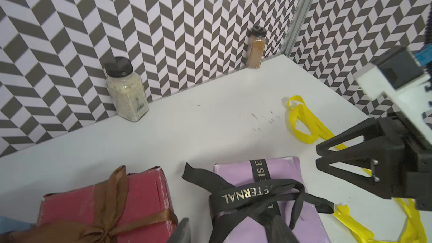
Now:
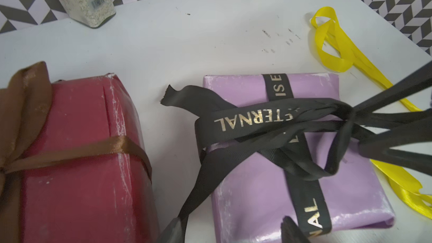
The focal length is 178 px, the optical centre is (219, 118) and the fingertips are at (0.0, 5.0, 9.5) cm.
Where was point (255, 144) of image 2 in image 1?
[246, 212]
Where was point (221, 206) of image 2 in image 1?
out of view
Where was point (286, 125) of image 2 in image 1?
[264, 198]
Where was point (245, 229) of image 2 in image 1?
out of view
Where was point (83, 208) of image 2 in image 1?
out of view
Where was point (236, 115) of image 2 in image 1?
[234, 192]
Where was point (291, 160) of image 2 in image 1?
[268, 221]
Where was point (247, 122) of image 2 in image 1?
[241, 197]
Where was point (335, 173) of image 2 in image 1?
[293, 228]
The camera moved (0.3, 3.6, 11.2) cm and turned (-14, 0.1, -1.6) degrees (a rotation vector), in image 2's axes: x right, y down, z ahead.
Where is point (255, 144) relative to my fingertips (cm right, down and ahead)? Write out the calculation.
Match in image 1: (246, 212)
Lens distortion: small, but non-square pixels can throw off triangulation
Depth by eye ≈ 13.5 cm
Right of the camera = (x - centre x) · depth / focal length = (255 - 219) · 13.5 / 178 = 2.7 cm
Down from the camera = (y - centre y) · depth / focal length = (144 - 118) · 13.5 / 178 = 2.0 cm
Offset = (right, down, depth) - fingertips = (2.7, 2.0, 13.5) - (0.0, 5.0, 9.5) = (2.7, -3.0, 4.0) cm
Is that point where the fingertips would close? no
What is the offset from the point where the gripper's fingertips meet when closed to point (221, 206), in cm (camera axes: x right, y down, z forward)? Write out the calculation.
Match in image 1: out of view, so can't triangulate
Depth by eye ≈ 12.6 cm
Right of the camera ≈ 0.2 cm
Down from the camera ≈ 5.9 cm
Offset = (right, down, depth) - fingertips = (0.2, 5.9, 12.6) - (0.0, 5.0, 9.5) = (0.2, 0.9, 3.1) cm
Is that point where the fingertips would close? no
